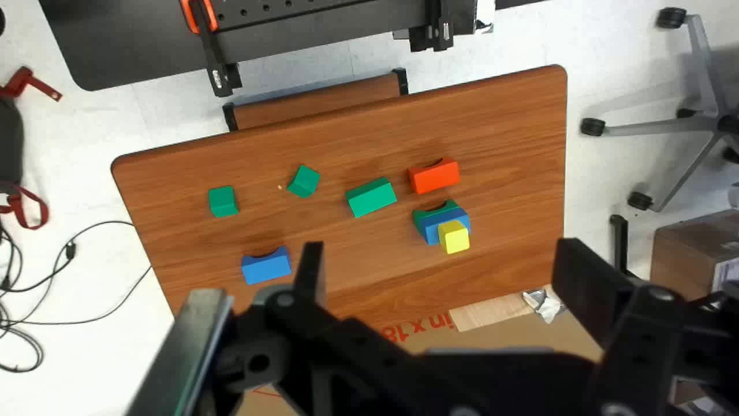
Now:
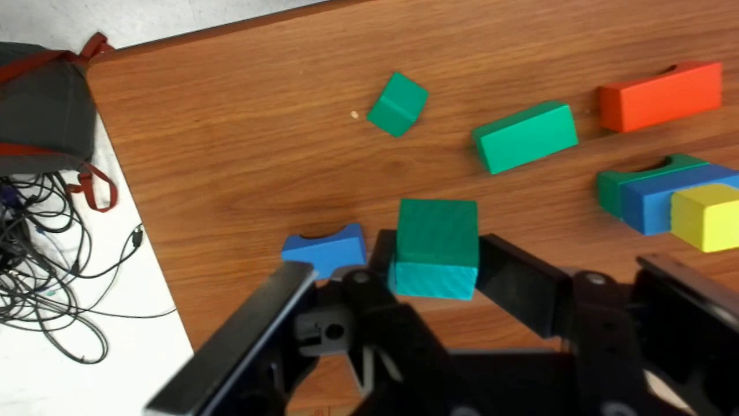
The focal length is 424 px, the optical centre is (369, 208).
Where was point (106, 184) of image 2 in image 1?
[36, 203]
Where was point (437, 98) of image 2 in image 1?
[325, 177]
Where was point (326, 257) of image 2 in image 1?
[268, 268]
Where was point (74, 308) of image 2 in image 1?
[5, 321]
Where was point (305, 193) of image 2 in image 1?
[251, 231]
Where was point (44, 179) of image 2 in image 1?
out of view
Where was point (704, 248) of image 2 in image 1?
[447, 252]
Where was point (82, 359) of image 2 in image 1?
[15, 368]
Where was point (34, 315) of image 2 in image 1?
out of view
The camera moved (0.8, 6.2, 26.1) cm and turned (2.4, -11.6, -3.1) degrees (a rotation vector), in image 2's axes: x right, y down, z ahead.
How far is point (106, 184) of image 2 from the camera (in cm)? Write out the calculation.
In image 1: (36, 203)
Lens distortion: small
Corrected for the turn = (36, 203) rotated by (-2.4, 11.6, 3.1) degrees = (157, 207)
Disparity in x = 157 - 106 = 51 px
Pixels from centre = 157 - 369 = -212 px
Depth = (focal length · move right - pixels from centre · move ahead) / disparity = (424 · 0.8 - (-212) · 26.1) / 51 = (339.2 - (-5533.2)) / 51 = 5872.4 / 51 = 115.1 cm
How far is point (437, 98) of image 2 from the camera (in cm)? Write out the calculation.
In image 1: (325, 177)
Lens distortion: small
Corrected for the turn = (325, 177) rotated by (-2.4, 11.6, 3.1) degrees = (412, 195)
Disparity in y = 195 - 98 = 97 px
Pixels from centre = 195 - 208 = -13 px
Depth = (focal length · move down - pixels from centre · move ahead) / disparity = (424 · 6.2 - (-13) · 26.1) / 97 = (2628.8 - (-339.3)) / 97 = 2968.1 / 97 = 30.6 cm
